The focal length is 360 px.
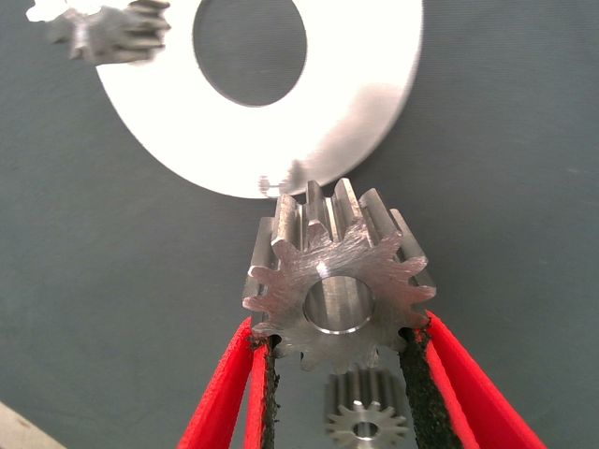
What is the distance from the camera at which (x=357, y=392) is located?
0.700 feet

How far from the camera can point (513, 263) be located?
0.19 metres

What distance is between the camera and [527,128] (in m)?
0.16

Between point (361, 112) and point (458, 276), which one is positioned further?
point (458, 276)

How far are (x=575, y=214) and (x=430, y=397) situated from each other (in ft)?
0.51

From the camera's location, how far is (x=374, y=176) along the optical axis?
0.561 ft

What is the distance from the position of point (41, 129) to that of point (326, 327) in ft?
0.58

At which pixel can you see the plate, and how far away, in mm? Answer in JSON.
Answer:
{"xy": [366, 112], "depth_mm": 152}

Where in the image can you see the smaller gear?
(337, 290)

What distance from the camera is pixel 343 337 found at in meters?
0.08

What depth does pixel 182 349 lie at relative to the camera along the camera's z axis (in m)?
0.23

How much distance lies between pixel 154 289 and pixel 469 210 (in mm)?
180

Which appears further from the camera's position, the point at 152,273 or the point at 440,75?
the point at 152,273

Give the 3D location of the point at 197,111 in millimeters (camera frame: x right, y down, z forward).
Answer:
(-47, -48, 159)

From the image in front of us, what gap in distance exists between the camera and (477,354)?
0.714 ft

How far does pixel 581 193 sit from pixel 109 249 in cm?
24.8

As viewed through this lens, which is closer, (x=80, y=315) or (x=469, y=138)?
(x=469, y=138)

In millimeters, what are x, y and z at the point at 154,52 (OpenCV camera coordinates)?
(-63, -69, 148)

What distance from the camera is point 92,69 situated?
159 mm
